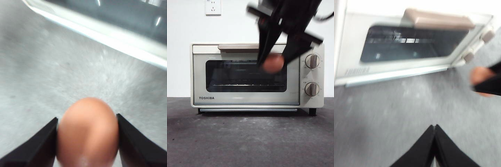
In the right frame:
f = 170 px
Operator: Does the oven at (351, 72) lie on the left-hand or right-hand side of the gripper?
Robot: left
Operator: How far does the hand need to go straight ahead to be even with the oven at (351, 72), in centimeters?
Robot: 17.1 cm
